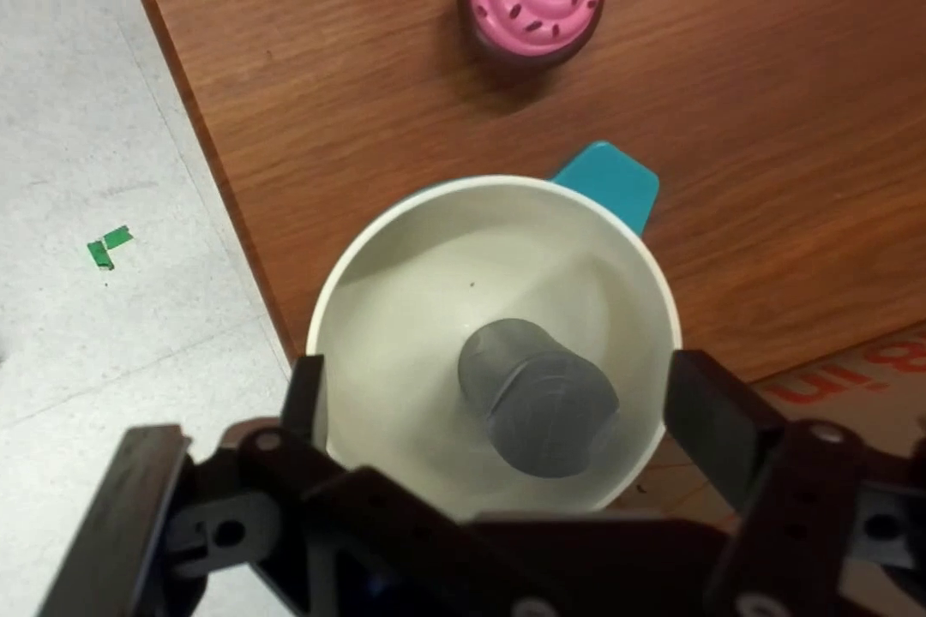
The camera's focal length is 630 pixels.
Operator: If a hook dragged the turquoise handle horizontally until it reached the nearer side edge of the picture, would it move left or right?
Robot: right
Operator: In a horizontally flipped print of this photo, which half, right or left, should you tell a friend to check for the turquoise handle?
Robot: left
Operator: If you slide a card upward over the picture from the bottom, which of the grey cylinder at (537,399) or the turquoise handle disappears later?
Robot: the turquoise handle
